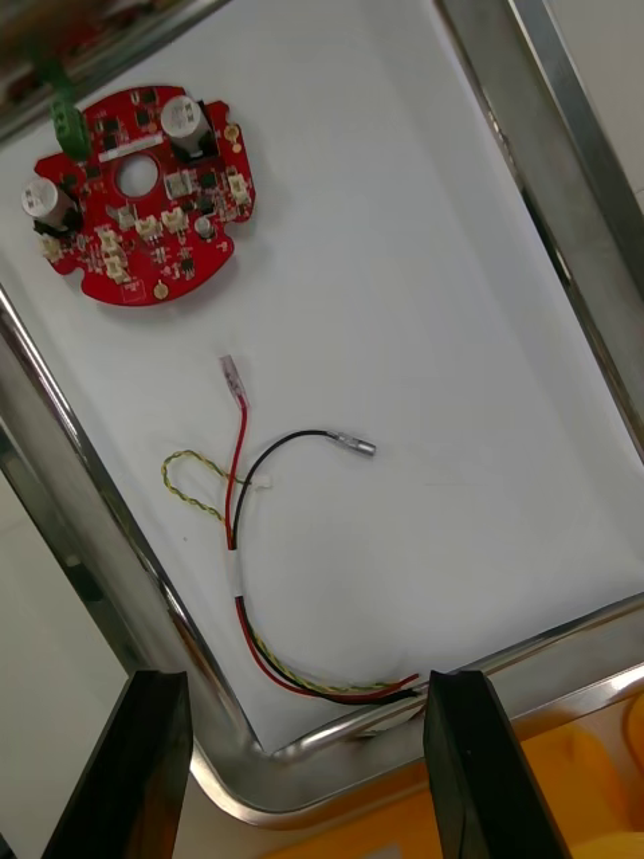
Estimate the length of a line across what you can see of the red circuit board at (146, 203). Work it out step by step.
Actual span ≈ 9.0 cm
Endpoints: (124, 91), (165, 299)
Span in the image = √((165 − 124)² + (299 − 91)²) = 212 px
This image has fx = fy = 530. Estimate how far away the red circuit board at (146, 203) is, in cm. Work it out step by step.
Distance from the camera = focal length × actual span ÷ span in the image = 530 × 9.0 ÷ 212 = 22.5 cm
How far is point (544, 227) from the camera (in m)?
0.211
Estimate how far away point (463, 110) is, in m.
0.207
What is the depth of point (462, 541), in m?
0.234
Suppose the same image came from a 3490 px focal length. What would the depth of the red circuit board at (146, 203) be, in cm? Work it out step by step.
Distance from the camera = focal length × actual span ÷ span in the image = 3490 × 9.0 ÷ 212 = 148.2 cm
